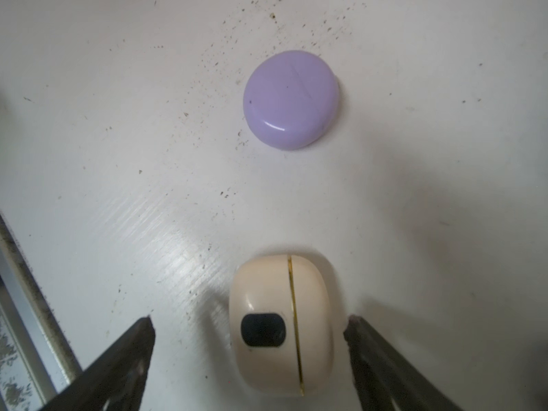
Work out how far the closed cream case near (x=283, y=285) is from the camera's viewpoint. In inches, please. I'd estimate 3.9 inches.
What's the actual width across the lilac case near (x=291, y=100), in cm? It's about 4.8 centimetres across.
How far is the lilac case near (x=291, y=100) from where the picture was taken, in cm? Approximately 11.3 centimetres.
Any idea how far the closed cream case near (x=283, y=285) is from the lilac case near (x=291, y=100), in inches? About 3.2 inches apart.
